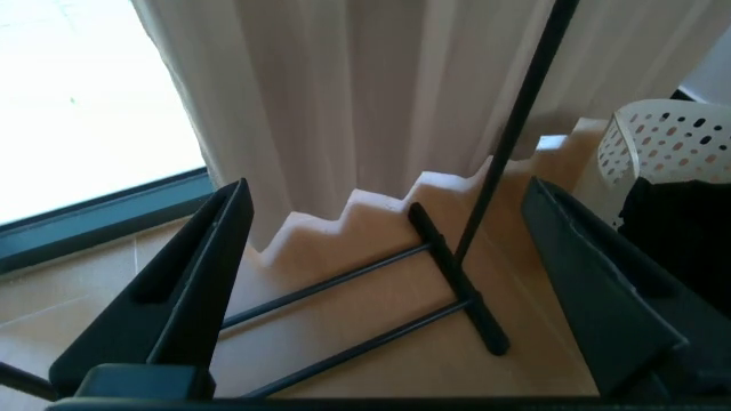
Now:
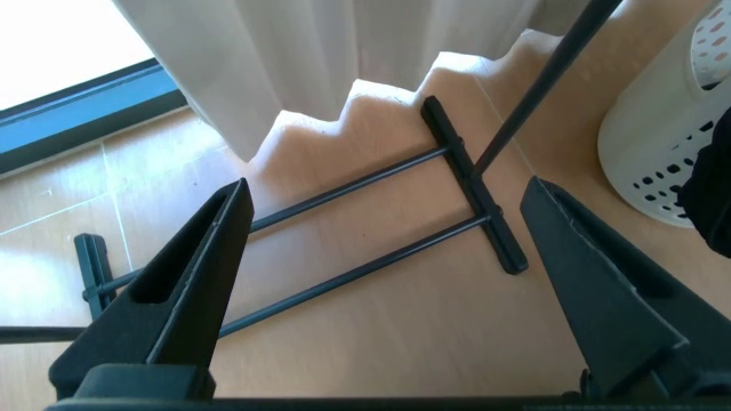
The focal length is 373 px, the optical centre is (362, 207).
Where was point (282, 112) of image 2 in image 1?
[292, 213]
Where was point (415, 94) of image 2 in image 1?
[402, 202]
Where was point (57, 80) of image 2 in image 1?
[111, 186]
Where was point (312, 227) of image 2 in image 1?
[313, 312]
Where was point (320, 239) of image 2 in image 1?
[320, 322]
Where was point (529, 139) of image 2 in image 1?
[500, 237]
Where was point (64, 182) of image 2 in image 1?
[95, 271]
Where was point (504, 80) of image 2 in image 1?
[475, 194]
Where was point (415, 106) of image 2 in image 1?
[403, 212]
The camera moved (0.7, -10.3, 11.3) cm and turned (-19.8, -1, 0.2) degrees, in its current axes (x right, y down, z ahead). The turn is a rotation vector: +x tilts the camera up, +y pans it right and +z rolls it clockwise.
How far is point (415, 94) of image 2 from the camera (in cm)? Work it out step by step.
In image 1: (402, 202)
Lens distortion: small
Without the rotation = (402, 202) rotated by (19.8, 1, -0.2) degrees = (411, 67)
Parallax in y = 67 - 94 = -27 px
Pixels from centre = 67 - 207 = -140 px
Depth = (focal length × move down - pixels from centre × move ahead) / parallax = (373 × (-10.3) - (-140) × 11.3) / (-27) = (-3841.9 - (-1582)) / (-27) = -2259.9 / (-27) = 83.7 cm
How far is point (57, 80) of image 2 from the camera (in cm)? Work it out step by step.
In image 1: (111, 186)
Lens distortion: small
Without the rotation = (111, 186) rotated by (19.8, 1, -0.2) degrees = (100, 51)
Parallax in x = 100 - 57 = 43 px
Pixels from centre = 100 - 362 = -262 px
Depth = (focal length × move right - pixels from centre × move ahead) / parallax = (373 × 0.7 - (-262) × 11.3) / 43 = (261.1 - (-2960.6)) / 43 = 3221.7 / 43 = 74.9 cm
